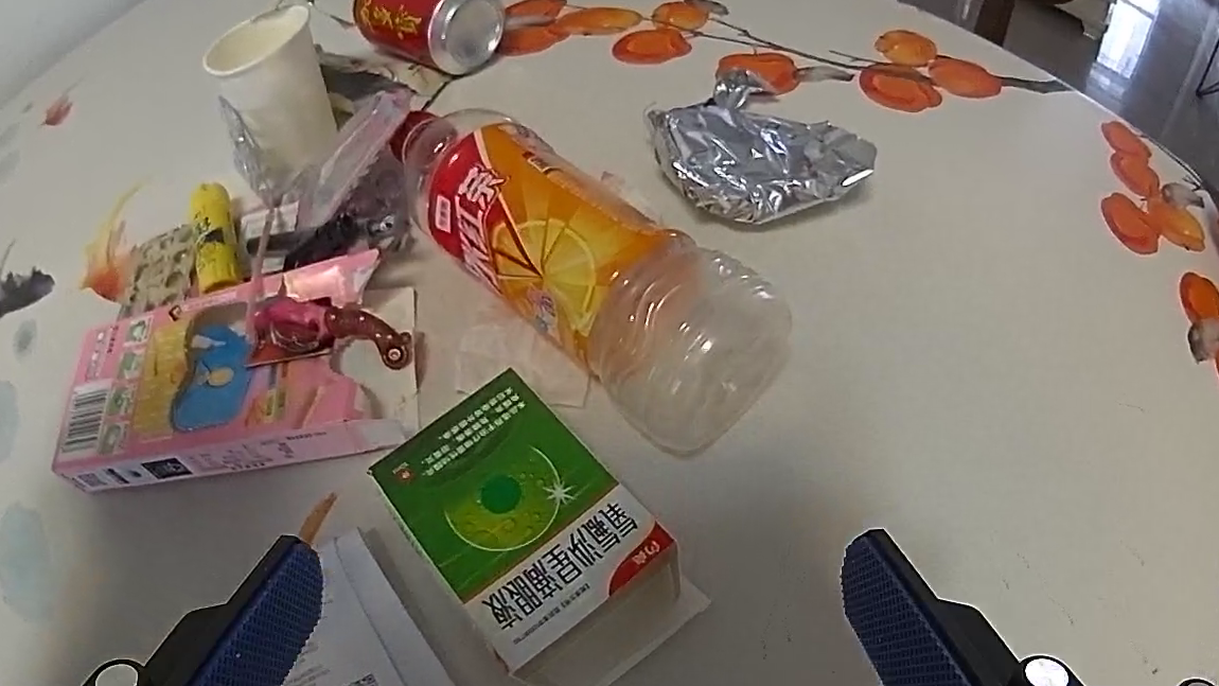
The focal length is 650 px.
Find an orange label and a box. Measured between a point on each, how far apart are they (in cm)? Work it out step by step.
Orange label: pixel (546, 235), depth ≈ 23.0 cm
Box: pixel (162, 399), depth ≈ 24.1 cm
Difference across the image ≈ 18.1 cm
Depth difference = 24.1 - 23.0 = 1.1 cm
Straight-line distance = √(difference across the image² + depth difference²) = √(18.1² + 1.1²) = 18.1 cm
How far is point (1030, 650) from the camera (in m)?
0.180
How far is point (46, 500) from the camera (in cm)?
24.5
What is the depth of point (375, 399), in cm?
26.4
